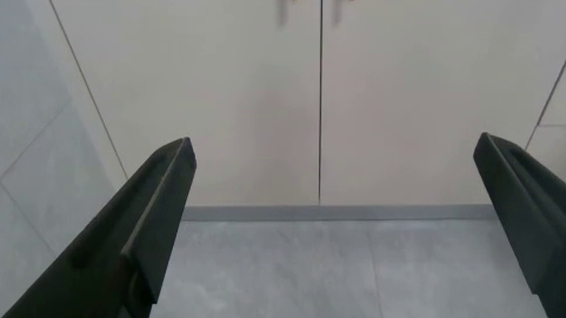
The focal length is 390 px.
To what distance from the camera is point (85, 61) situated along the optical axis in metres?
0.635

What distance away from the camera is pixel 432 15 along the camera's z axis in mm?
566

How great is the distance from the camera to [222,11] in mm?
575

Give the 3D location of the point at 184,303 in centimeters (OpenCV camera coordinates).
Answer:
(-21.0, 30.7, 82.1)

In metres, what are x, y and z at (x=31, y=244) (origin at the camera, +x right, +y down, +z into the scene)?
(-0.367, 0.125, 0.574)

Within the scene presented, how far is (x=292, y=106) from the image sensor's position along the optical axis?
68.4 cm

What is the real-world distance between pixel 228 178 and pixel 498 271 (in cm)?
64.0

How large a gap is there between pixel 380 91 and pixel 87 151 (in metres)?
0.545

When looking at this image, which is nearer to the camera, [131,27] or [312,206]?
[131,27]

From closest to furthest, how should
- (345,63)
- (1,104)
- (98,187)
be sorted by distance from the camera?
(1,104) → (345,63) → (98,187)

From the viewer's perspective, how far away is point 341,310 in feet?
2.606

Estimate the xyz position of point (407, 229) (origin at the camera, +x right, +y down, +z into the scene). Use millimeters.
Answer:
(313, 174, 936)

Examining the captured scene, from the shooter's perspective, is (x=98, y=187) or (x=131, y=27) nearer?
(x=131, y=27)

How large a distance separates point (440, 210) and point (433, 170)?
0.205 meters

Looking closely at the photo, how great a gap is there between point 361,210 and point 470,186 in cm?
26.0

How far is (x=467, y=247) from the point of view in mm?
882

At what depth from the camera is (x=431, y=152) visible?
74.5 centimetres

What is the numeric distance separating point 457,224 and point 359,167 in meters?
0.355

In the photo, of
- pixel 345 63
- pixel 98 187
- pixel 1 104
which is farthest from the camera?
pixel 98 187

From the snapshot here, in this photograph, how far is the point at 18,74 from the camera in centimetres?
56.0

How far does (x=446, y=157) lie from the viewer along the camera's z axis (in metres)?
0.751

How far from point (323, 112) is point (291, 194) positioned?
22.5cm

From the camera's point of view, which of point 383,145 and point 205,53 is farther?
point 383,145
